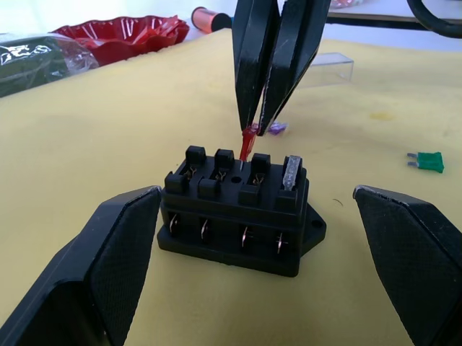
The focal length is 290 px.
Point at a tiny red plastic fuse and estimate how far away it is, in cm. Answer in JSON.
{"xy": [247, 144], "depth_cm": 13.7}
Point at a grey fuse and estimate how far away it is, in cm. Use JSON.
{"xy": [290, 173], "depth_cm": 12.3}
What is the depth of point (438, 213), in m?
0.071
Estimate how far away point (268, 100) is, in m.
0.121
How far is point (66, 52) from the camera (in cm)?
38.3
